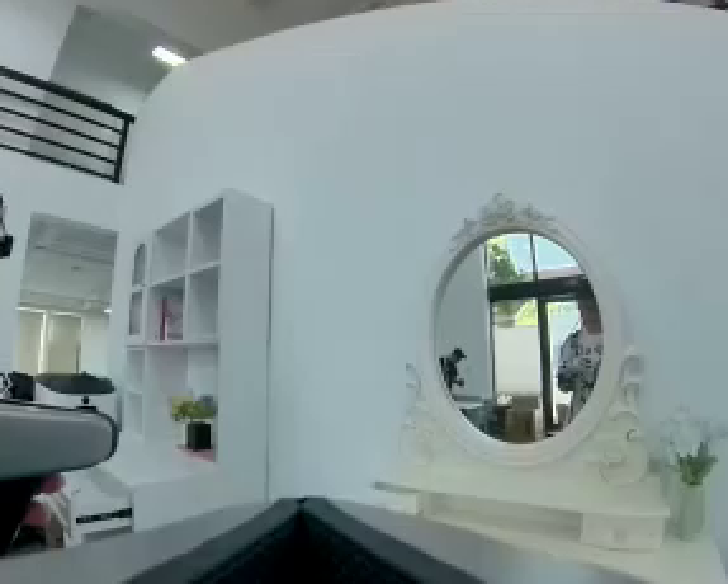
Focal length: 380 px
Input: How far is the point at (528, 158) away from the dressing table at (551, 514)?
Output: 92.2cm.
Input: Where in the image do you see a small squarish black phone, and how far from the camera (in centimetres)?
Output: Not found.
